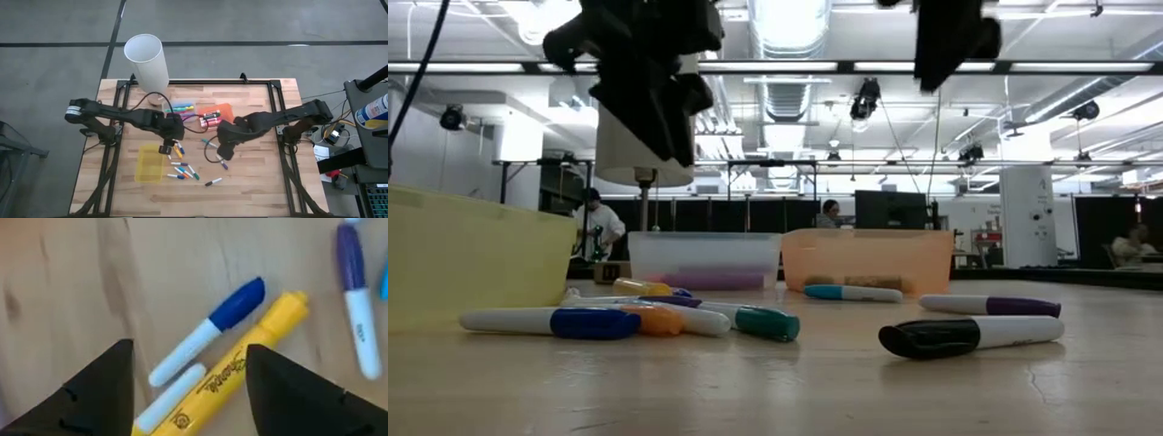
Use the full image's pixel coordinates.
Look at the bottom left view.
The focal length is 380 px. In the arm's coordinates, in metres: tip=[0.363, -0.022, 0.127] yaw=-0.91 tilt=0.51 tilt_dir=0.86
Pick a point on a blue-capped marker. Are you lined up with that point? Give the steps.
Blue-capped marker: pixel (208, 329)
Spot straight below the gripper: (200, 354)
Offset right in the picture ≈ 0.005 m
Offset up in the picture ≈ 0.014 m
Picture right, in the arm's axes = (cos(yaw), sin(yaw)) = (cos(-0.91), sin(-0.91)) = (0.614, -0.790)
Picture up, in the arm's axes = (-sin(yaw), cos(yaw)) = (0.790, 0.614)
Move = offset right × picture right + offset up × picture up = 0.005 × (0.614, -0.790) + 0.014 × (0.790, 0.614) = (0.014, 0.005) m
New position = tip + move = (0.363, -0.022) + (0.014, 0.005) = (0.377, -0.017) m
Distance to move = √(0.014² + 0.005²) = 0.015 m
Lined up (within 0.02 m)? 0.015 < 0.02, so yes
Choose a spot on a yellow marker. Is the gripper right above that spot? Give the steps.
Yellow marker: pixel (233, 375)
Spot straight below the gripper: (200, 354)
Offset right in the picture ≈ 0.018 m
Offset up in the picture ≈ -0.011 m
Picture right, in the arm's axes = (cos(yaw), sin(yaw)) = (cos(-0.91), sin(-0.91)) = (0.614, -0.790)
Picture up, in the arm's axes = (-sin(yaw), cos(yaw)) = (0.790, 0.614)
Move = offset right × picture right + offset up × picture up = 0.018 × (0.614, -0.790) + (-0.011) × (0.790, 0.614) = (0.002, -0.021) m
New position = tip + move = (0.363, -0.022) + (0.002, -0.021) = (0.365, -0.043) m
Distance to move = √(0.002² + (-0.021)²) = 0.021 m
Lined up (within 0.02 m)? 0.021 ≥ 0.02, so no
